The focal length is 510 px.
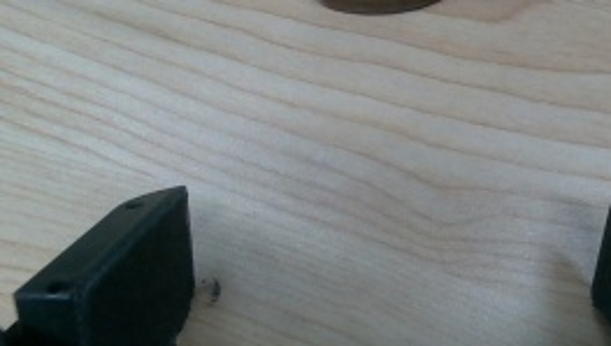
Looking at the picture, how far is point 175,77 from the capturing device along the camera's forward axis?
134mm

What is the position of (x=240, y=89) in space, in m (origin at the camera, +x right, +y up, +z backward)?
(-0.016, 0.021, -0.130)

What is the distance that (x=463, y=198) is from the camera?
4.35 inches

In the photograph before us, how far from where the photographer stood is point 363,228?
109mm

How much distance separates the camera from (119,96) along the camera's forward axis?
0.13 meters

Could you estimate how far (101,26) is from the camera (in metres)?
0.14

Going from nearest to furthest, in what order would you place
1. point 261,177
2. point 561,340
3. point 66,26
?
point 561,340, point 261,177, point 66,26

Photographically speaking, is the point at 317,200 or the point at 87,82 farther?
the point at 87,82

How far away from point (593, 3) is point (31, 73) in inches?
6.04

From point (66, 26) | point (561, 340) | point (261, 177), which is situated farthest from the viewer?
point (66, 26)

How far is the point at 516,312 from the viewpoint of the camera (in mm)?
97

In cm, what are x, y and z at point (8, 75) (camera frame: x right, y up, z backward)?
(-7.7, 2.5, -13.8)

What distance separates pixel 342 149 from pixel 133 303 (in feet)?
0.20

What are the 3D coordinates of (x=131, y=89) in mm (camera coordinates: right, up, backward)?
(-44, 21, -133)

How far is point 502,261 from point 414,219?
2.0cm

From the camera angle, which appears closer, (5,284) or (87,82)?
(5,284)

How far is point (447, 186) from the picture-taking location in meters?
0.11

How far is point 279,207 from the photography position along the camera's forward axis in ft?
0.37

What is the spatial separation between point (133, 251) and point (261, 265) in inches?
1.52

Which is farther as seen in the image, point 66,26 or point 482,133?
point 66,26

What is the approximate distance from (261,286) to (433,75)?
68mm

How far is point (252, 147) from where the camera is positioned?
4.77 inches

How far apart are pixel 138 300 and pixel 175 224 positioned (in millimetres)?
16
